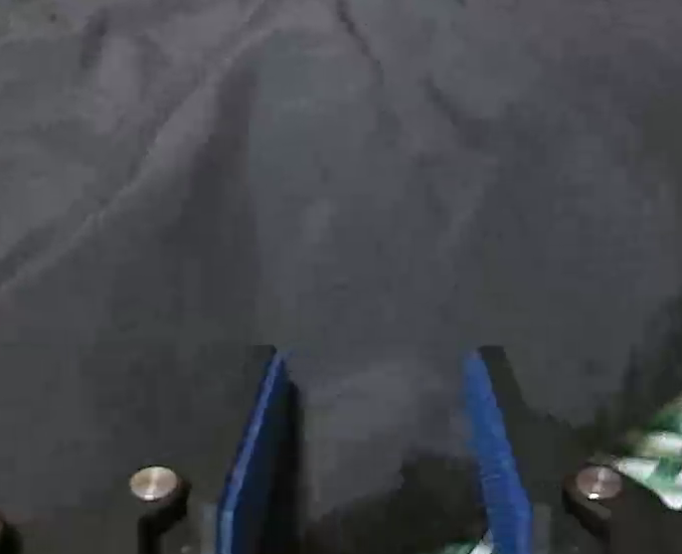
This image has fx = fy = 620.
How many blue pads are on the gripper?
Two blue pads.
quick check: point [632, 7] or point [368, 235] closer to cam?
point [368, 235]
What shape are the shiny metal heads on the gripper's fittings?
The shiny metal heads are round.
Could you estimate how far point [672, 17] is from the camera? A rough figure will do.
approximately 8 inches
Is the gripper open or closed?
The gripper is open, with a gap between its jaws.
